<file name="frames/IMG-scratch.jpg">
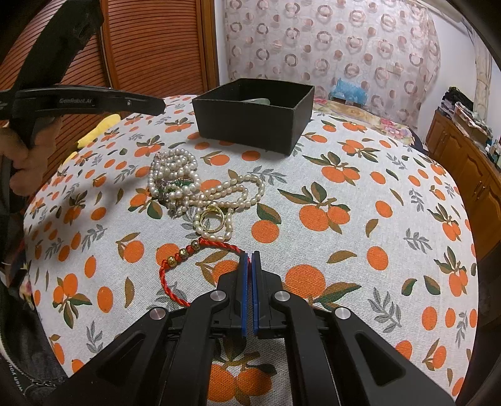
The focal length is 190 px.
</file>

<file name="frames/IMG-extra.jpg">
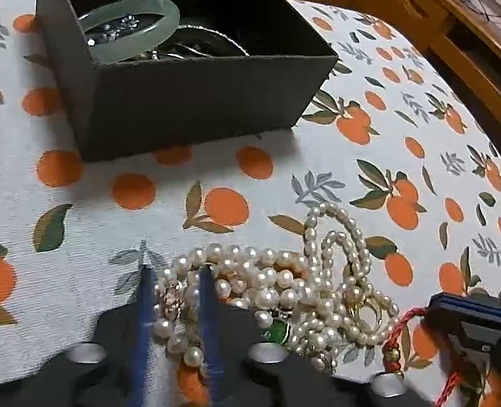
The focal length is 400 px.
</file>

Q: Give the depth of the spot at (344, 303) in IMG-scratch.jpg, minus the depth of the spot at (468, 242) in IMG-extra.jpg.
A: -14.8cm
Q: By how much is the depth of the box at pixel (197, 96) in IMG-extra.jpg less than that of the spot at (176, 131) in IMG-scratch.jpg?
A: 10.4cm
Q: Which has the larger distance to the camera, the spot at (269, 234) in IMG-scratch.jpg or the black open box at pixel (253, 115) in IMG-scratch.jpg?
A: The black open box at pixel (253, 115) in IMG-scratch.jpg
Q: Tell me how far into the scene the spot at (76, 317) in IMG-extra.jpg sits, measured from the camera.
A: Roughly 12.8cm
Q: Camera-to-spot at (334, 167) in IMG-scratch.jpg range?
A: Roughly 19.4cm
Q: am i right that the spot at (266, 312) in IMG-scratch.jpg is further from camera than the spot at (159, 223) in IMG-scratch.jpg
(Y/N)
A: N
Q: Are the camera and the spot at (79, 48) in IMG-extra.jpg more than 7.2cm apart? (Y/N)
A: Y
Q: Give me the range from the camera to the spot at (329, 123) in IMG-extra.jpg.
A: Roughly 25.6cm
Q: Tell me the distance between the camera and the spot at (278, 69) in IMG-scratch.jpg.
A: Roughly 166.1cm
